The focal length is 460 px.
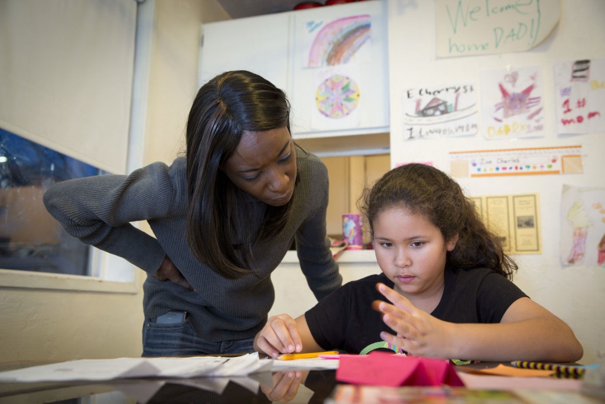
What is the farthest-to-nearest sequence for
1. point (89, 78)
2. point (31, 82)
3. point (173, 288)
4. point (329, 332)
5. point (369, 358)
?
1. point (89, 78)
2. point (31, 82)
3. point (173, 288)
4. point (329, 332)
5. point (369, 358)

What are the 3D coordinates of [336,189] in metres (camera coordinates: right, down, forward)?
(0.20, -0.07, 2.68)

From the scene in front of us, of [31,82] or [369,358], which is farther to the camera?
[31,82]

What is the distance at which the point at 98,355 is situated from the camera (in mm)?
1527

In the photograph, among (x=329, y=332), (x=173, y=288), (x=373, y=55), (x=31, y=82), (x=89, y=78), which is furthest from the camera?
(x=373, y=55)

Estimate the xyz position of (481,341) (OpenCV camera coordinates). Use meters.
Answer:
(0.23, 0.18, 0.60)

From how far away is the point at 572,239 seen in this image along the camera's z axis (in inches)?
60.2

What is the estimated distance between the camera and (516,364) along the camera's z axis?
0.57 metres

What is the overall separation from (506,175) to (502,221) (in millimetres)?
161

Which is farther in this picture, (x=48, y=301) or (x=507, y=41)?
(x=507, y=41)

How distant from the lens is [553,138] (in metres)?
1.60

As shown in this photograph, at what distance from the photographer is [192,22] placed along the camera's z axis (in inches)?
85.6

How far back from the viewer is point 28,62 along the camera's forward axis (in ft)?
4.31

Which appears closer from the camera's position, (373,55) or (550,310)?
(550,310)

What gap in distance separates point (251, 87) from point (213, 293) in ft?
1.44

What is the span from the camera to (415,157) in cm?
172

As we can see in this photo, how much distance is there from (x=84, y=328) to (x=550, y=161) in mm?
1633

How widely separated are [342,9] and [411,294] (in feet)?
4.91

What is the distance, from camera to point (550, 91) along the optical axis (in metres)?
1.62

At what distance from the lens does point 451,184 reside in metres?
0.97

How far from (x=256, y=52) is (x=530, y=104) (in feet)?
3.84

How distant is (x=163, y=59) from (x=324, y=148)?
0.80 meters

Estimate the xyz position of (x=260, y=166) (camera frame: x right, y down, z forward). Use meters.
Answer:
(-0.07, -0.06, 0.82)
